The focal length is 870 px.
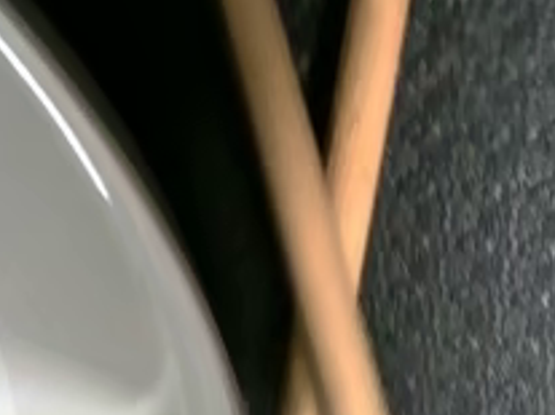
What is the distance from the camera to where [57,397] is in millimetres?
111

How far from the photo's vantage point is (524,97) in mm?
86

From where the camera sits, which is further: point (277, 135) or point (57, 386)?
point (57, 386)

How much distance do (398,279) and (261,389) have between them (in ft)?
0.076

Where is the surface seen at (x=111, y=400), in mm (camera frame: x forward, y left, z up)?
(110, 21, -25)

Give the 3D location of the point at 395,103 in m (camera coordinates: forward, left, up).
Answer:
(0.088, -0.012, 0.010)

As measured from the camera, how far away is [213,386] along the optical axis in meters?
0.106

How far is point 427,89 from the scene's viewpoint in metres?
0.087

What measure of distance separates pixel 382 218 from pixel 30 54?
0.041 m

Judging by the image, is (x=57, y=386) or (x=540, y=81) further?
(x=57, y=386)

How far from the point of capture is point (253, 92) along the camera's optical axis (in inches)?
3.40

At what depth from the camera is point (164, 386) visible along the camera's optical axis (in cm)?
10.8

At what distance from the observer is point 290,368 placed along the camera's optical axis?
0.104 m

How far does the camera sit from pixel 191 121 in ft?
0.303

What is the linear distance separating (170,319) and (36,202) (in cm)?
2.1

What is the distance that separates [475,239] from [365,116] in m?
0.019

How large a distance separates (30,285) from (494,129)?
57 mm

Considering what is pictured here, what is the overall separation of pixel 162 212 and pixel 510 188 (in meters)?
0.038

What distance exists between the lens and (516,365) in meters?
0.102

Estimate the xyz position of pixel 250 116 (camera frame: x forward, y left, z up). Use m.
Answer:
(0.089, 0.003, 0.009)
